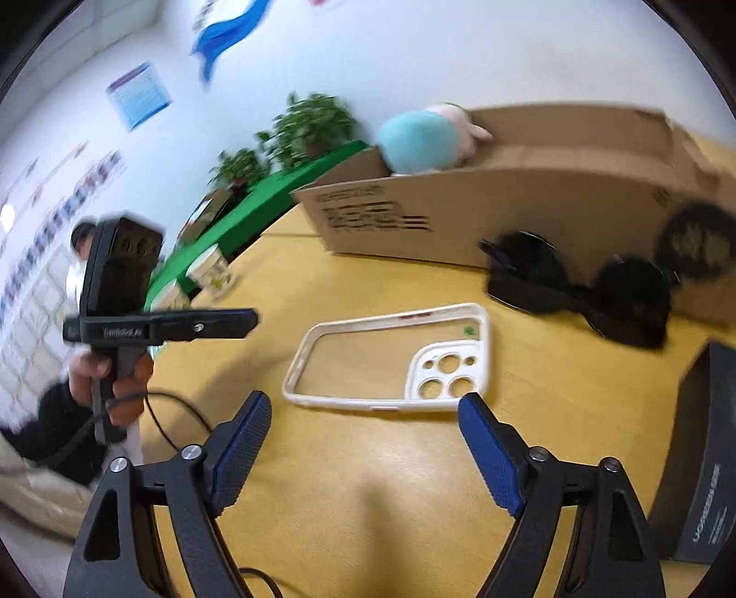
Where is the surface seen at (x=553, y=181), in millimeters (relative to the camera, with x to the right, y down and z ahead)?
(108, -80, 120)

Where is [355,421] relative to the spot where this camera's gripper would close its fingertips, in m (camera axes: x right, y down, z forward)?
(-0.007, 0.028, 0.045)

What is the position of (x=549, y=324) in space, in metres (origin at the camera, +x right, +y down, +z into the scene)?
(0.123, 0.002, 0.160)

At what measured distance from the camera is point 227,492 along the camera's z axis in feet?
0.213

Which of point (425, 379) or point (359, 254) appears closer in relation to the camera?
point (425, 379)

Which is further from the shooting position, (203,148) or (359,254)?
(203,148)

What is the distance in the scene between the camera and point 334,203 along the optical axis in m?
0.266

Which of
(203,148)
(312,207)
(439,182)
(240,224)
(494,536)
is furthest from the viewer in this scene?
(203,148)

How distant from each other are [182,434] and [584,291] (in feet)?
1.179

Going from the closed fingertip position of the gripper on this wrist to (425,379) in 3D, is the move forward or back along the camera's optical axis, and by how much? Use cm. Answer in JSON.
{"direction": "forward", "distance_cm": 4.2}

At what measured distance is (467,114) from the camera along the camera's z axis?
1.206 ft

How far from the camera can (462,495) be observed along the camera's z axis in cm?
11.6

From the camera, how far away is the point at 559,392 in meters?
0.130

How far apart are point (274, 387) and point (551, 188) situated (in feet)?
0.818

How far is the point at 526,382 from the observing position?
14.3 cm

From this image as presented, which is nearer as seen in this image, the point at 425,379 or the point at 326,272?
the point at 425,379

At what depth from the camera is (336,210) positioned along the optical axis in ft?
0.898

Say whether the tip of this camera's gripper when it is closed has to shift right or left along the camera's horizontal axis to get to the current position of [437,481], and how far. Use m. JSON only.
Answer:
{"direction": "right", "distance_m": 0.037}

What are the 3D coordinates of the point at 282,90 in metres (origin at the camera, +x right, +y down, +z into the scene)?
(-0.437, -1.226, 1.084)

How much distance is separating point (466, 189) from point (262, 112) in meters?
1.768

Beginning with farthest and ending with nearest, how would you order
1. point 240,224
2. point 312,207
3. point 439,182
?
1. point 240,224
2. point 312,207
3. point 439,182

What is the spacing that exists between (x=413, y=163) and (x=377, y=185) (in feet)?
0.550

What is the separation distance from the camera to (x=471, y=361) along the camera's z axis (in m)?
0.167

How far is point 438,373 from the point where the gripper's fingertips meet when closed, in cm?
6.1

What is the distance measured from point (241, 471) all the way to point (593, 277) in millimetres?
219

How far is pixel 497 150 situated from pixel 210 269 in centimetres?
51.1

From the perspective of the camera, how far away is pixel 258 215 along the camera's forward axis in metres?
0.936
